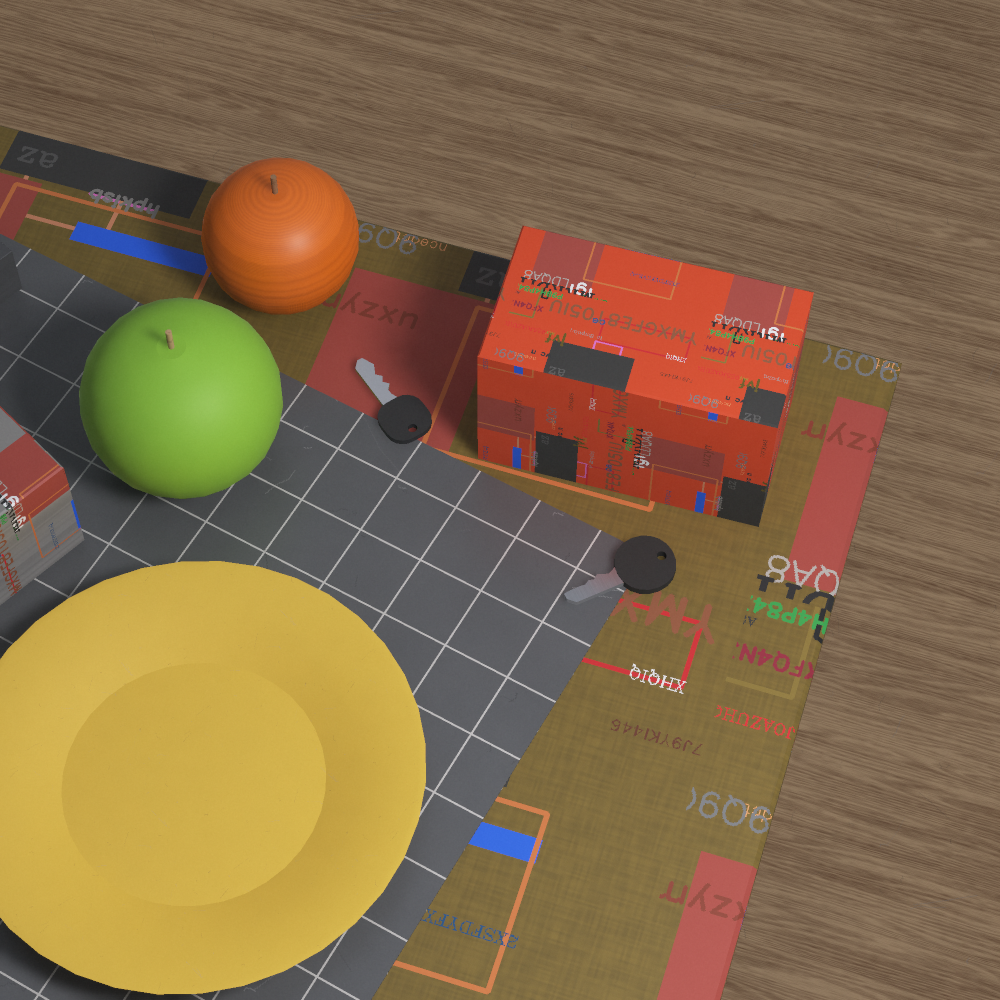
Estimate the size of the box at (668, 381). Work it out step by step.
Actual size ≈ 12.2 cm
Edge pixels: (484, 336), (788, 410)
Size in the image = √((788 - 484)² + (410 - 336)²) = 313 px
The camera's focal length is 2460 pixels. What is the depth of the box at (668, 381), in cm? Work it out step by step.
Depth = focal length · actual size / size in the image = 2460 · 12.2 / 313 = 95.9 cm
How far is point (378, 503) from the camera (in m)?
1.013
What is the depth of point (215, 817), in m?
0.937
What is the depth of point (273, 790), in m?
0.943
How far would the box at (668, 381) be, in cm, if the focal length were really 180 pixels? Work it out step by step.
Depth = focal length · actual size / size in the image = 180 · 12.2 / 313 = 7.0 cm
